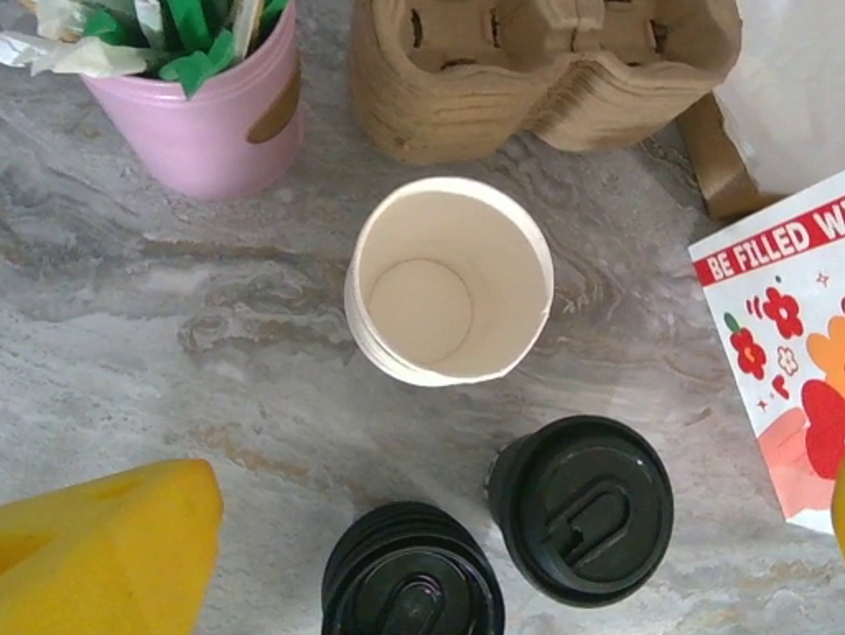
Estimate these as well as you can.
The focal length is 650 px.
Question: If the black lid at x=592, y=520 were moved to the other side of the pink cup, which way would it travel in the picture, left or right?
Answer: left

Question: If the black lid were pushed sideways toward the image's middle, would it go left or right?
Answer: left

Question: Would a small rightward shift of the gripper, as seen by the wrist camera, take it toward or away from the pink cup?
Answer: away from

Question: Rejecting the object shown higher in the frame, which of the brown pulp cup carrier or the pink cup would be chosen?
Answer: the pink cup

